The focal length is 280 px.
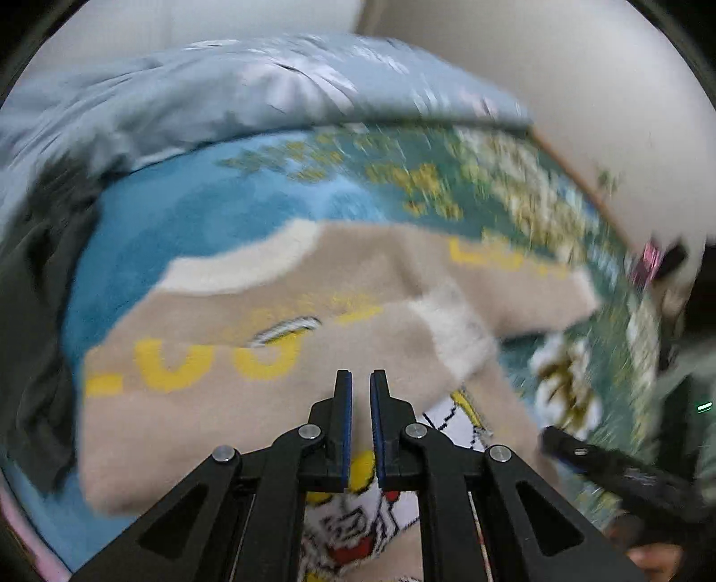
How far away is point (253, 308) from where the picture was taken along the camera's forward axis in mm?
187

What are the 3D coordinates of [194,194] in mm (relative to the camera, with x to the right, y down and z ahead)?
(-186, -131, 257)

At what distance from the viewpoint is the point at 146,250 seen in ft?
0.71

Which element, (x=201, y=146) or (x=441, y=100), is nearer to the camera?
(x=201, y=146)

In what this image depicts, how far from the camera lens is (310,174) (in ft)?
1.01

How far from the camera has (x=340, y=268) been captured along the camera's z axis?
0.744 feet

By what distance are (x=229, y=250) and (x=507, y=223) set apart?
0.38 metres

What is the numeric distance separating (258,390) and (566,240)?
1.812ft

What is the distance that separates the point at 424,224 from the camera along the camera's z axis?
0.31 m

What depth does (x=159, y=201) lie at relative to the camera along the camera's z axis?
243 mm

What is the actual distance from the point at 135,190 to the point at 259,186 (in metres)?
0.17

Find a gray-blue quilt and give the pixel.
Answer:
(201, 94)

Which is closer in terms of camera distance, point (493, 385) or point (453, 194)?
point (493, 385)

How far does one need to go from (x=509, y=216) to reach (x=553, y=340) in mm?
209

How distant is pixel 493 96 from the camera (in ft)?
1.74

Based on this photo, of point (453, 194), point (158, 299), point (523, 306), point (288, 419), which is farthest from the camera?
point (453, 194)

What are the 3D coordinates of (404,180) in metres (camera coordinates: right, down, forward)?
(0.065, -0.174, 0.342)

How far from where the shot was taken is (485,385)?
0.687ft
